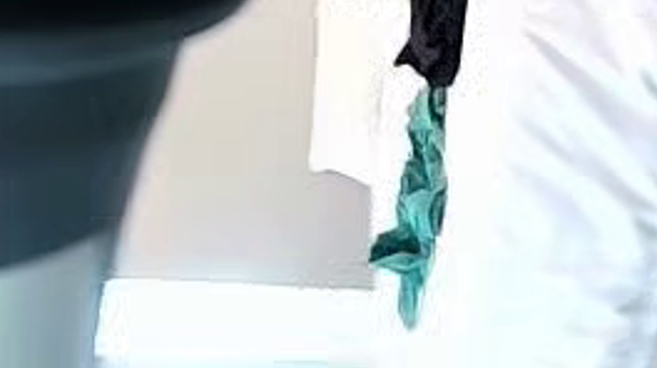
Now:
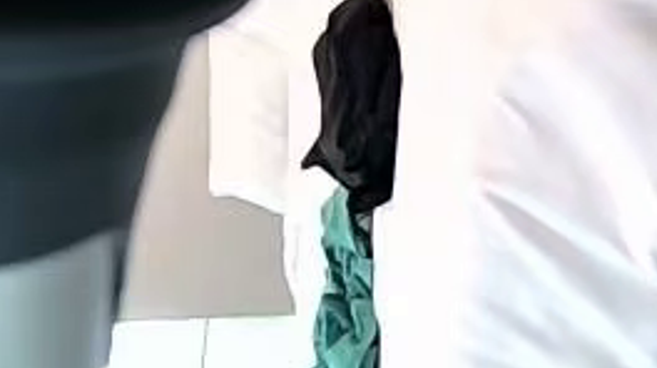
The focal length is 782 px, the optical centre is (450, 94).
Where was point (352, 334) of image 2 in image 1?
[426, 187]
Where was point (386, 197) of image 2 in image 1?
[455, 72]
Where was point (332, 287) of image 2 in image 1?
[413, 157]
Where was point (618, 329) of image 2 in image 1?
[620, 146]
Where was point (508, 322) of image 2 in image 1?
[537, 138]
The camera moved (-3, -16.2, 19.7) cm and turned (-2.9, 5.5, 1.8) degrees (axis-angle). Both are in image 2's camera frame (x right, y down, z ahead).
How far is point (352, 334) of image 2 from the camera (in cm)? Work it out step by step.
In image 1: (426, 187)
Lens distortion: small
Without the rotation = (426, 187) rotated by (2.9, -5.5, -1.8) degrees = (353, 149)
Parallax in y = 149 - 334 = -185 px
Pixels from centre = 149 - 94 = 55 px
Depth = (focal length * move down - pixels from centre * move ahead) / parallax = (782 * (-16.2) - 55 * 19.7) / (-185) = (-12668.4 - 1083.5) / (-185) = -13751.9 / (-185) = 74.3 cm
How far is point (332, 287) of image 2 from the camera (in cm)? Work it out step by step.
In image 1: (413, 157)
Lens distortion: small
Without the rotation = (413, 157) rotated by (2.9, -5.5, -1.8) degrees = (339, 120)
Parallax in y = 120 - 287 = -167 px
Pixels from centre = 120 - 94 = 26 px
Depth = (focal length * move down - pixels from centre * move ahead) / parallax = (782 * (-16.2) - 26 * 19.7) / (-167) = (-12668.4 - 512.2) / (-167) = -13180.6 / (-167) = 78.9 cm
